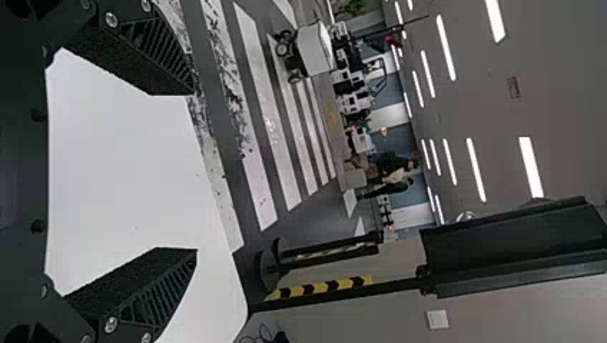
what's the real distance the surface at (437, 155) to the surface at (540, 50)
[m] Just the number.
Answer: 7.18
Tell me the distance between the surface at (146, 143) and the surface at (59, 240). [m] Just the number.
Answer: 0.20
How much farther into the scene does the surface at (146, 143) lie than the surface at (59, 240)? [m] Just the number.
Answer: 0.16
quick q: the surface at (540, 50) farther from cam than the surface at (259, 53)? (Y/N)
Answer: N
Let me know whether the surface at (324, 60) is farther from the camera than 9m. (Y/N)
Answer: N
